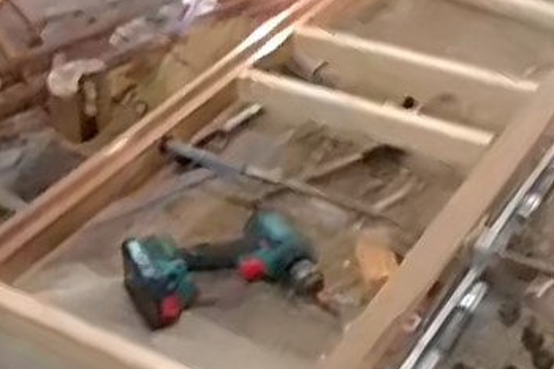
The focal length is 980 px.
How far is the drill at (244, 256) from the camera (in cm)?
123.1
